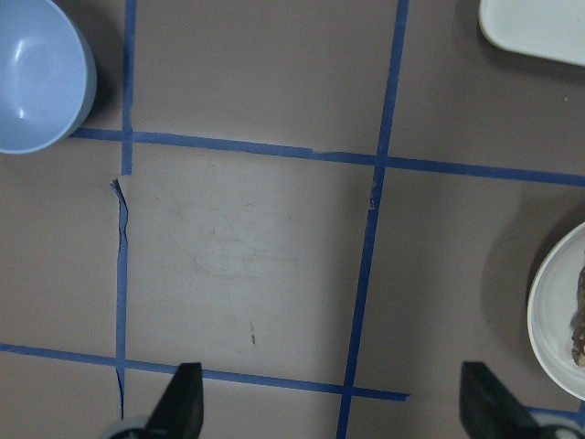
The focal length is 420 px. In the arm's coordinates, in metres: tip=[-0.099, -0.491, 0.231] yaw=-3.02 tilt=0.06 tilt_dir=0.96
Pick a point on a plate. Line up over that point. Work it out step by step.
Plate: pixel (553, 292)
Going straight down, the gripper lands at: (320, 238)
Error right in the image ≈ 0.220 m
Error up in the image ≈ -0.054 m
Image right, in the arm's axes = (cos(yaw), sin(yaw)) = (cos(-3.02), sin(-3.02)) = (-0.993, -0.121)
Image up, in the arm's axes = (-sin(yaw), cos(yaw)) = (0.121, -0.993)
Move = error right · image right + error up · image up = 0.220 · (-0.993, -0.121) + (-0.054) · (0.121, -0.993) = (-0.225, 0.027) m
Goal = tip + move = (-0.099, -0.491) + (-0.225, 0.027) = (-0.324, -0.464) m
Length of the move = √((-0.225)² + 0.027²) = 0.227 m
Lined up before the move (within 0.02 m)? 0.227 ≥ 0.02, so no
